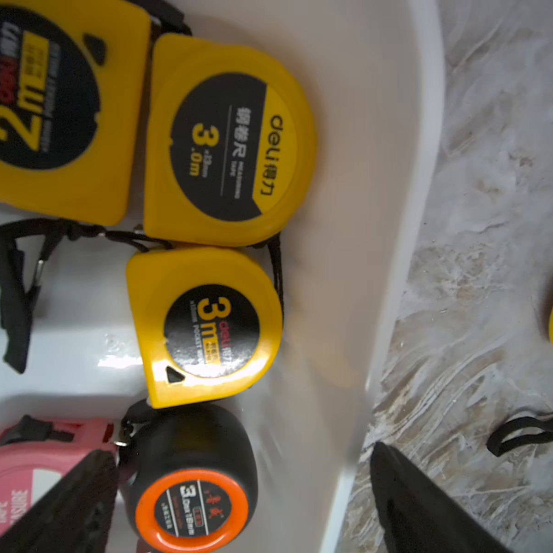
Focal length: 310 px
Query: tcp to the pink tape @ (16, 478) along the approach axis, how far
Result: 1.5 cm
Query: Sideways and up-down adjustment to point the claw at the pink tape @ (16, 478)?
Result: 9.0 cm left, then 3.0 cm down
